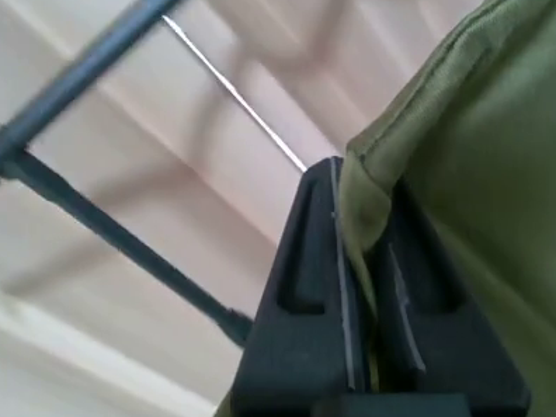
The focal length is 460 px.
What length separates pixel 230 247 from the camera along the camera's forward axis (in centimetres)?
66.8

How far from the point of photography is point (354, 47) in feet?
1.821

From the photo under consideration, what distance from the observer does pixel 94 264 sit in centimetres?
63.6

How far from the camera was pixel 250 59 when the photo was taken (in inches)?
18.96

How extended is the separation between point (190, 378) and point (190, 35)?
1.795 ft

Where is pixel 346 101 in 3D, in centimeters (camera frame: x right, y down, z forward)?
(9.2, -14.8, 61.4)

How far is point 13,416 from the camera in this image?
757 mm

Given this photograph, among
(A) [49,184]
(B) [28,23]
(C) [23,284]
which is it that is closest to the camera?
(A) [49,184]

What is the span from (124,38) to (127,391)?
681 millimetres

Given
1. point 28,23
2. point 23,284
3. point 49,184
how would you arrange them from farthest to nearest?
point 23,284
point 28,23
point 49,184

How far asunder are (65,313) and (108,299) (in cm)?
5.6

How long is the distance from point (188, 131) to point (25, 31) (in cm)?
19.4

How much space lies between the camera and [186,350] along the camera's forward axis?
2.440 feet

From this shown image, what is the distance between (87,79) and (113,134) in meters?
0.222

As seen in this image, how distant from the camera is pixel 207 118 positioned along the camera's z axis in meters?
0.543

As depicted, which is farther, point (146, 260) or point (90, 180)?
point (90, 180)

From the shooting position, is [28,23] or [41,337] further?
[41,337]

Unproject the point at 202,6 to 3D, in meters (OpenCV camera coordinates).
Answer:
(-0.075, -0.201, 0.447)

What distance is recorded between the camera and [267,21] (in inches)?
20.92

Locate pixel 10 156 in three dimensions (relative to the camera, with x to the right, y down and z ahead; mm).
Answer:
(-203, -40, 356)

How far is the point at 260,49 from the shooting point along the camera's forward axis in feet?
1.654

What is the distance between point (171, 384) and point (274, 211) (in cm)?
34.6

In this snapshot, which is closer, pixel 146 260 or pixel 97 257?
pixel 146 260
